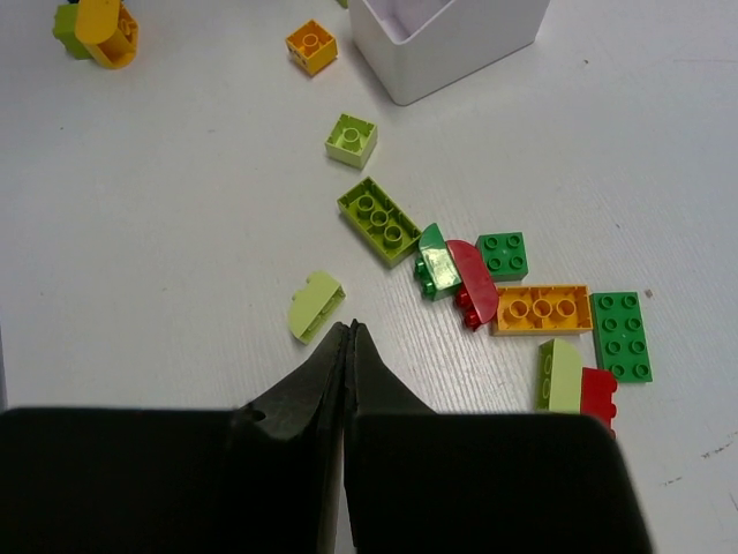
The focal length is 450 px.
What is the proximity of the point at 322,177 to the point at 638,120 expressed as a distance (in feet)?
0.871

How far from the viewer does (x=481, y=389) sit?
12.55 inches

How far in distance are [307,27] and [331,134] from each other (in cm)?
11.4

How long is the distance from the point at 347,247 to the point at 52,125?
301 millimetres

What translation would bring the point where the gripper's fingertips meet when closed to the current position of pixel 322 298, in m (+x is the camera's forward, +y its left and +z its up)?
(0.163, 0.026, 0.007)

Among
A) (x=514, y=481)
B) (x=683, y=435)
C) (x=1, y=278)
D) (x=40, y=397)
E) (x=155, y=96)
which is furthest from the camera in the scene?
(x=155, y=96)

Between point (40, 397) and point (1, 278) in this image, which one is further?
point (1, 278)

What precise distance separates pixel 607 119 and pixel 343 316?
27.2 cm

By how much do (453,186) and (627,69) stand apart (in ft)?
0.616

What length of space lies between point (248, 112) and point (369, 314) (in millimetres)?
212

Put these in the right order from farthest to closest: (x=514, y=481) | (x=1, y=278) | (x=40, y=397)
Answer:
(x=1, y=278), (x=40, y=397), (x=514, y=481)

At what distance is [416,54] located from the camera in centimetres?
33.3

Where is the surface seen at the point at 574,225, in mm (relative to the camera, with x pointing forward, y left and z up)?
(348, -159, 45)

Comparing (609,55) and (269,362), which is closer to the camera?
(269,362)

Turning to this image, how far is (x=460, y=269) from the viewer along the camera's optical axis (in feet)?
1.023

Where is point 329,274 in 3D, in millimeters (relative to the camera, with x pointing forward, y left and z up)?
(350, 31, 7)

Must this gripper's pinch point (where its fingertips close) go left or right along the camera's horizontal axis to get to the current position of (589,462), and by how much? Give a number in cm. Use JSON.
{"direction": "right", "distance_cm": 2.2}

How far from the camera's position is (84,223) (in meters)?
0.377

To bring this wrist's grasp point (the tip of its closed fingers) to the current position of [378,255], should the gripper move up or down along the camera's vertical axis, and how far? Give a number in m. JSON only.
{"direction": "up", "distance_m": 0.038}

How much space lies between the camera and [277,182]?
37.5cm

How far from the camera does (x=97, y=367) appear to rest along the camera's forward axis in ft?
1.120

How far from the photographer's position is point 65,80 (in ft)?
1.381

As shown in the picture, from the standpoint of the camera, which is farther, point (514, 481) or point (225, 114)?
point (225, 114)

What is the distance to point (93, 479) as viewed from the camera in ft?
0.102

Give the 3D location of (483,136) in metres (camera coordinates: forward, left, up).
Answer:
(0.375, -0.095, 0.122)

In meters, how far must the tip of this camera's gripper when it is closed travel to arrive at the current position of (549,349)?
0.202

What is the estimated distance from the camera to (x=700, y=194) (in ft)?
1.141
